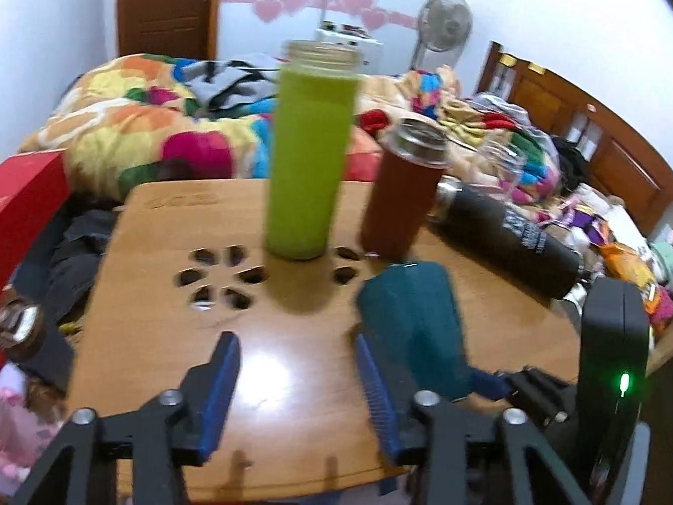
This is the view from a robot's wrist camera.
Is the width of the green bottle at (320, 77) above 100 mm? Answer yes or no.
No.
The black bottle at (470, 219) — depth?
295 mm.
From this vantage point, how far off is the green bottle at (320, 77)?
164 mm.
